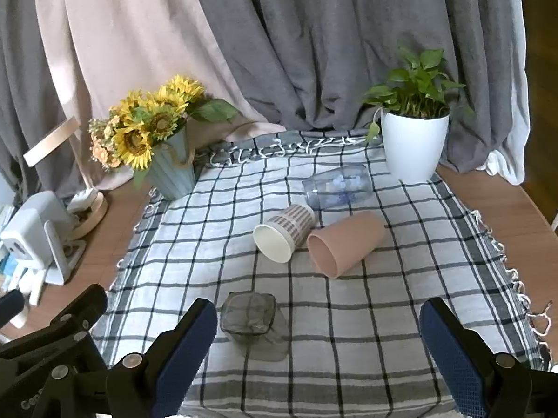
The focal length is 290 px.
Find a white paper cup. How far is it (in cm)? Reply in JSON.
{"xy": [284, 232], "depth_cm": 42.3}
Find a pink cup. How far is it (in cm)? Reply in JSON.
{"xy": [346, 243], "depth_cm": 39.7}
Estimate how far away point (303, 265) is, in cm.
44.7
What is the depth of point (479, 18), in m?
0.358
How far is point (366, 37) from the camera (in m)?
0.541
